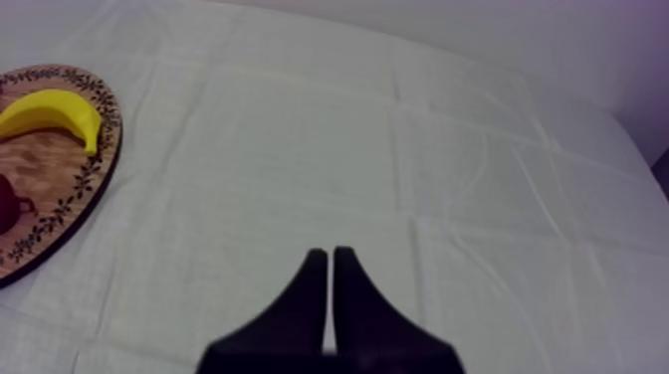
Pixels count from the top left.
**Question:** Tell me the distance from the viewpoint to the spot at pixel (581, 139). Use mm. Format: JSON
**Answer:** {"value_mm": 551}

**Question:** How far away from the viewer does the spot at pixel (544, 294) sit? Use mm. Format: JSON
**Answer:** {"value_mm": 329}

**Question:** Which of the spot at pixel (148, 218) and the spot at pixel (89, 50) is at the front, depth-wise? Format: JSON
**Answer:** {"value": "spot at pixel (148, 218)"}

**Question:** Is the spot at pixel (444, 97) in front of the spot at pixel (90, 145), as seen from the camera? Format: JSON
**Answer:** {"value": false}

**Question:** I'm wondering how far the spot at pixel (544, 294) is from the spot at pixel (90, 145). Use mm. Format: JSON
**Answer:** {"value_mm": 455}

**Question:** Please tell me the depth of the spot at pixel (104, 180) as seen from the camera. Use mm. Format: JSON
**Answer:** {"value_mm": 297}

